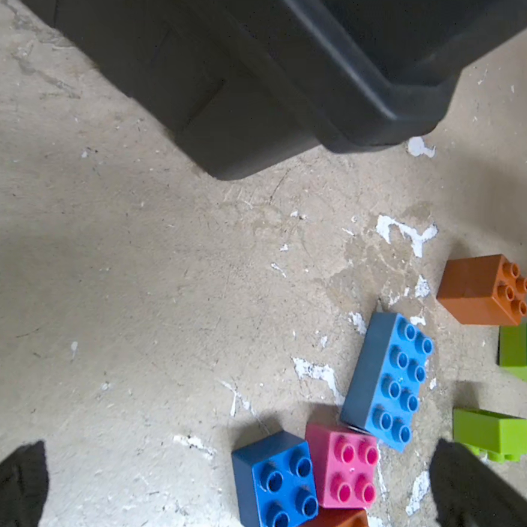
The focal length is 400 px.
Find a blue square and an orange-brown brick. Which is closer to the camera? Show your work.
Blue square: at (270, 464), depth ≈ 17.9 cm
Orange-brown brick: at (482, 289), depth ≈ 25.7 cm
Depths: 17.9 < 25.7
Answer: blue square
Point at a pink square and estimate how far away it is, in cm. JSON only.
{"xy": [342, 452], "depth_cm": 19.3}
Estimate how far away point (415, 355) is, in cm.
23.4
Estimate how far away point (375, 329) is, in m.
0.24
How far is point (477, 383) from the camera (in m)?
0.29
